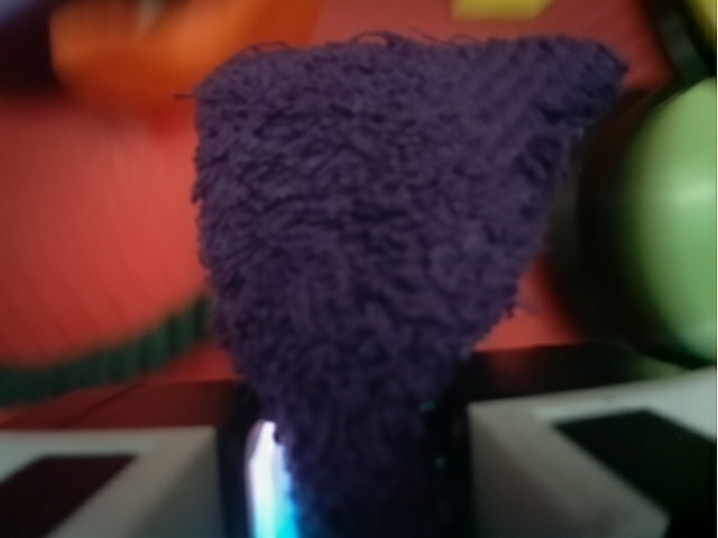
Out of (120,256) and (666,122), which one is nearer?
(666,122)

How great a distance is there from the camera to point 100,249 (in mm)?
98

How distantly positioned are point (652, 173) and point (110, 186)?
0.14 meters

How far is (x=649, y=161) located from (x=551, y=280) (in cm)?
4.0

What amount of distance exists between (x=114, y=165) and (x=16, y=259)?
0.04 metres

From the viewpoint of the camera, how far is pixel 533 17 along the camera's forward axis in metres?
0.11

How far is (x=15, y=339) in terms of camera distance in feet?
0.31

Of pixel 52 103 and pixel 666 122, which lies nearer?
pixel 666 122

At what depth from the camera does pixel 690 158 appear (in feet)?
0.24

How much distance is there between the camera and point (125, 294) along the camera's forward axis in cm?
9.7

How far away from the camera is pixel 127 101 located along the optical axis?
9.6 cm

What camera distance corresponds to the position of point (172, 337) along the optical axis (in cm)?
9.6

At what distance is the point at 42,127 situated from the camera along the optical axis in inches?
3.86

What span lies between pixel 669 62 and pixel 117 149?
0.18 m

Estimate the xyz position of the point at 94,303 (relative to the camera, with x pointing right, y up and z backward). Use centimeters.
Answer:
(-6.6, -0.8, -9.6)

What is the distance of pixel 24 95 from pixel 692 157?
0.17 m

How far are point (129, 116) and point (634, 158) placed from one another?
13.0cm

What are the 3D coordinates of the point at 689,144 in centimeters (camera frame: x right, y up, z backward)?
(7.7, 2.9, -7.3)

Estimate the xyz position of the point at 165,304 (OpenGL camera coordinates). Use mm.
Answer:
(-46, -8, -97)

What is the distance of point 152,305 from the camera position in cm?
9.7

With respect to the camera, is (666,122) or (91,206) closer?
(666,122)
